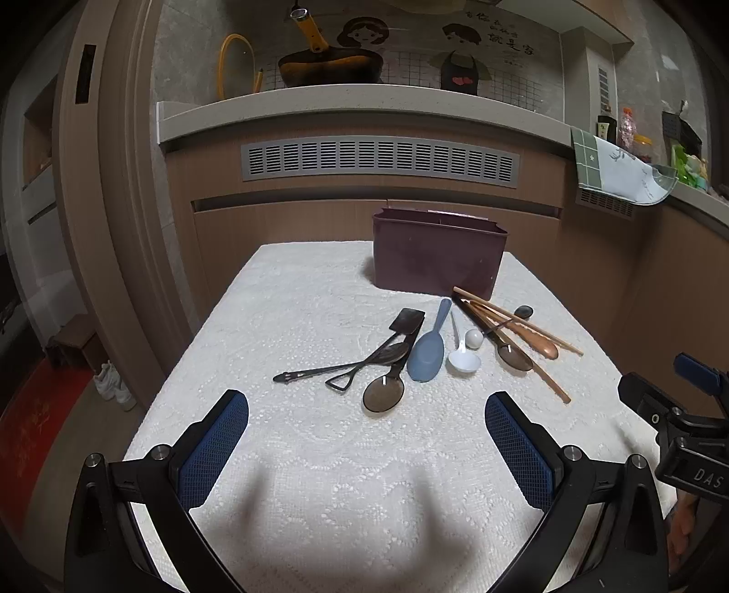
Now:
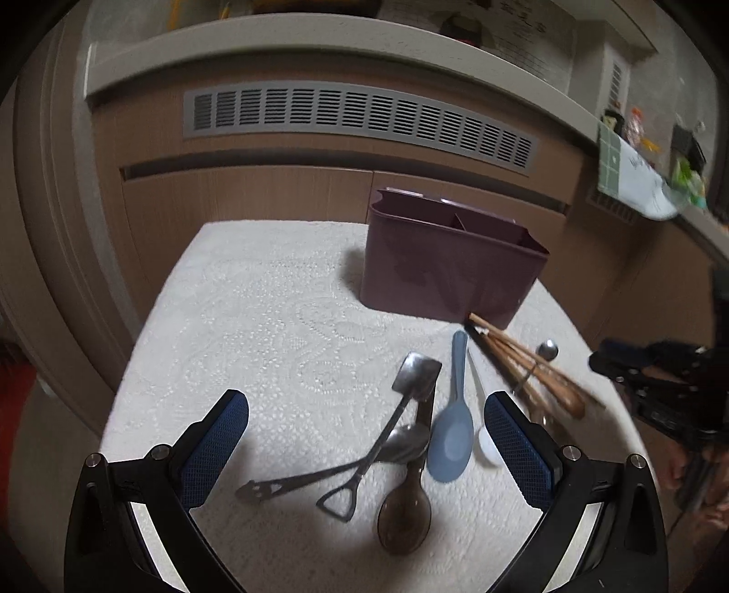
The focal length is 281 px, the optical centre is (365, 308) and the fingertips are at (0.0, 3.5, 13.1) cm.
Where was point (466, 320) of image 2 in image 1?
[453, 294]
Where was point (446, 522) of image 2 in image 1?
[418, 405]
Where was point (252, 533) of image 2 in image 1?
[279, 397]
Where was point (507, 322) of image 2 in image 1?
[489, 295]
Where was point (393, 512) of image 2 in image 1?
[376, 388]
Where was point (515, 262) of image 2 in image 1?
[483, 242]
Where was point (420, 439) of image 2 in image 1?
[402, 351]
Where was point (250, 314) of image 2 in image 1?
[297, 292]
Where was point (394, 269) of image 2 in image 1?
[394, 258]
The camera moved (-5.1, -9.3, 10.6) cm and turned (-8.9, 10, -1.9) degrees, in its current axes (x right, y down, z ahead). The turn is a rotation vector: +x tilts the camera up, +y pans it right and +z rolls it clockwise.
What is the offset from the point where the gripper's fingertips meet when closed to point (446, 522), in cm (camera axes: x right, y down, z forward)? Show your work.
In image 1: (418, 405)
Lens distortion: too large to triangulate
Estimated depth ≈ 13.9 cm
Right of the camera ≈ 5.3 cm
Down from the camera ≈ 14.0 cm
From the fingertips = (right, down, depth) − fingertips = (5.3, 14.0, 13.9) − (0.0, 3.5, 13.1) = (5.3, 10.5, 0.8) cm
Between the fingers? no
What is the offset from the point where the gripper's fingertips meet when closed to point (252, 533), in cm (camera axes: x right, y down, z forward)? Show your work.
In image 1: (279, 397)
Lens distortion: too large to triangulate
Estimated depth ≈ 11.7 cm
Right of the camera ≈ -6.7 cm
Down from the camera ≈ 13.5 cm
From the fingertips = (right, down, depth) − fingertips = (-6.7, 13.5, 11.7) − (0.0, 3.5, 13.1) = (-6.7, 10.0, -1.4) cm
Between the fingers? no
